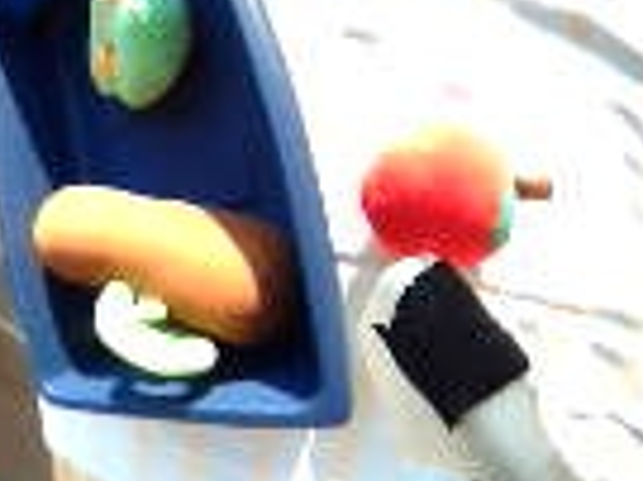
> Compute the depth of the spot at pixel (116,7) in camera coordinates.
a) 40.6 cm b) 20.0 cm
b
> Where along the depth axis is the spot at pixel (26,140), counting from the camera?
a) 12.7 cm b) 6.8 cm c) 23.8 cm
c
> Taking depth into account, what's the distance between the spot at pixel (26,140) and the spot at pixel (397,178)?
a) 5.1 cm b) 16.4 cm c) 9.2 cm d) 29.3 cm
d
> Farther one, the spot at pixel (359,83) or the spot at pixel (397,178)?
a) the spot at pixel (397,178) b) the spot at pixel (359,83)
b
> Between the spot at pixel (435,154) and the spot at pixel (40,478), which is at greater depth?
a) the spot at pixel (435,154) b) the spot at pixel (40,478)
b
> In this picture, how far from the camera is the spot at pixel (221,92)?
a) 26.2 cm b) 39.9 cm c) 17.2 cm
a
